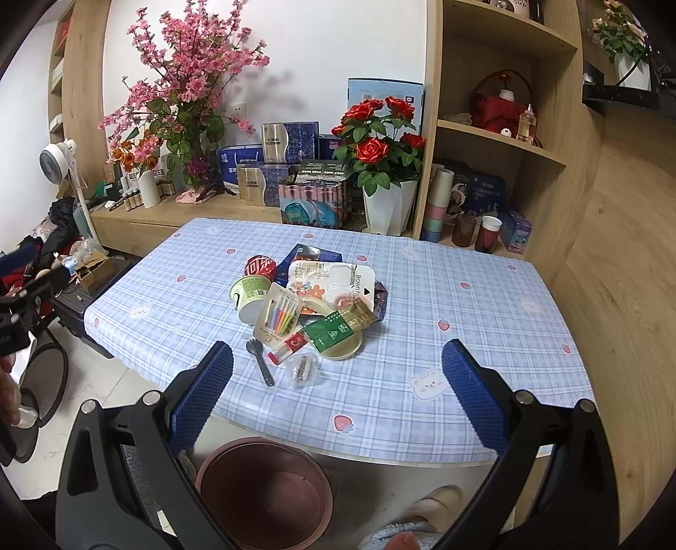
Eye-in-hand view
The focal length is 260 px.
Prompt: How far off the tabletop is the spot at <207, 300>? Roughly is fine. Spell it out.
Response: Zero inches.

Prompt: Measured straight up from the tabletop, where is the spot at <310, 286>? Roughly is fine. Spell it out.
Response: Two inches.

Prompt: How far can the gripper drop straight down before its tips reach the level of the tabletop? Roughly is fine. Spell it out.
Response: Ten inches.

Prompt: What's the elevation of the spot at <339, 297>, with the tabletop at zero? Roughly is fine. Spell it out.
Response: Two inches.

